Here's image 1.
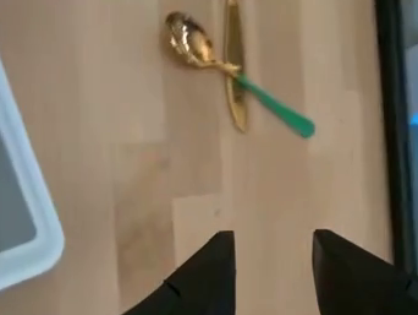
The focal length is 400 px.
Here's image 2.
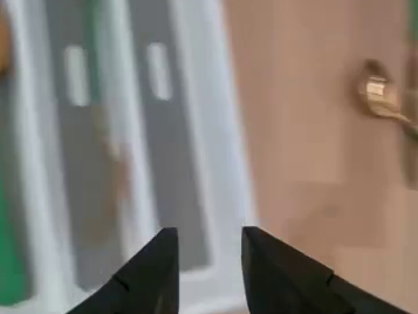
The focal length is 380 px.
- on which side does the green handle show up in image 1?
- right
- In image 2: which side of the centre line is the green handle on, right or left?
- left
